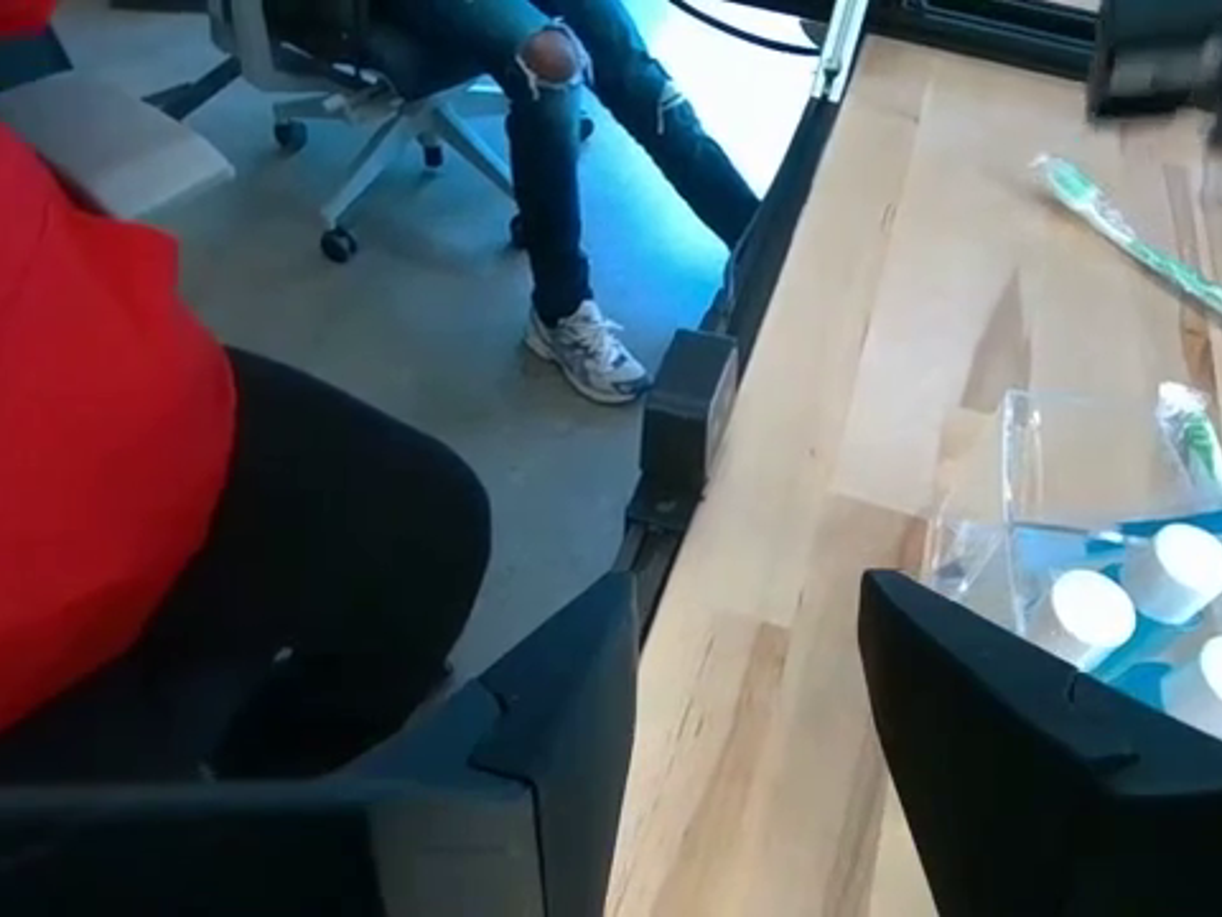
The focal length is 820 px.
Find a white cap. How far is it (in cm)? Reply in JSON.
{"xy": [1179, 569], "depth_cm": 22.9}
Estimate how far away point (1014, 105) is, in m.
0.56
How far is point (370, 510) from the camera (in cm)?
64.2
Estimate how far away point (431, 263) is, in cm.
157.7
